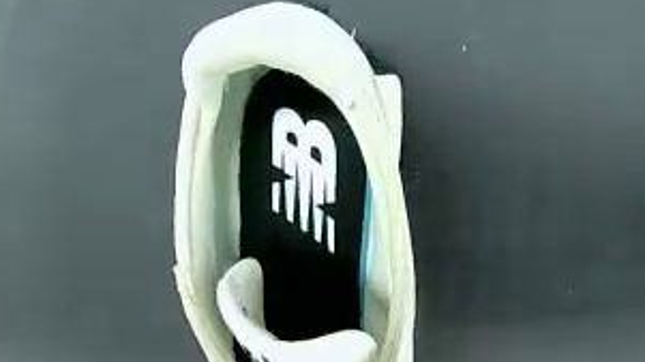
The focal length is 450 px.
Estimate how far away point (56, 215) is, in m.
0.24
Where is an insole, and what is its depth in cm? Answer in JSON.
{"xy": [305, 181], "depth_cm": 18.6}
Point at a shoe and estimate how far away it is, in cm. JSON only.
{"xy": [251, 161], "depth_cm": 18.9}
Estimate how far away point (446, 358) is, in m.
0.24
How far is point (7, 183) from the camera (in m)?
0.24
